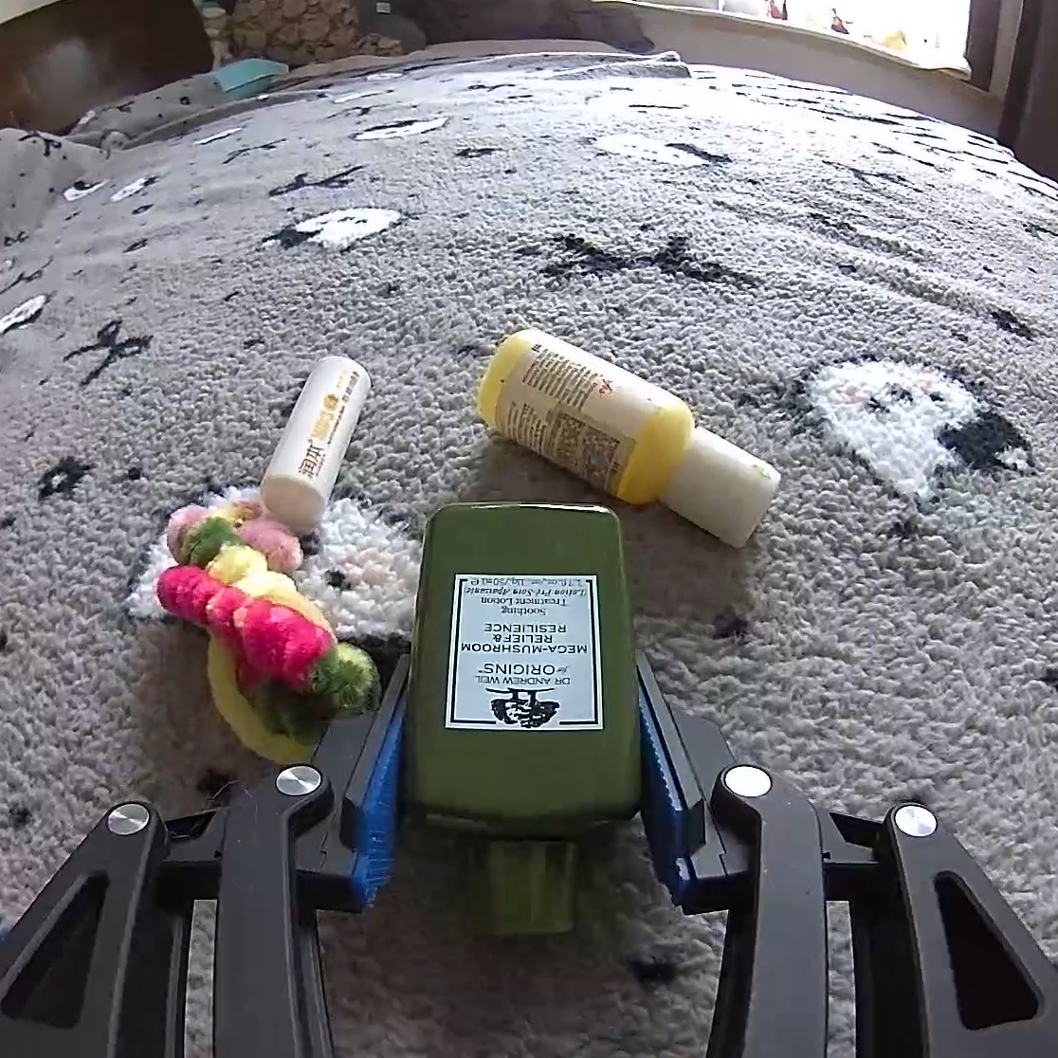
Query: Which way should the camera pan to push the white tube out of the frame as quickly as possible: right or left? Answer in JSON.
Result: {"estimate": "right"}
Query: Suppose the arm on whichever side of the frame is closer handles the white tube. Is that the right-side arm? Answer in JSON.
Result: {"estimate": "no"}
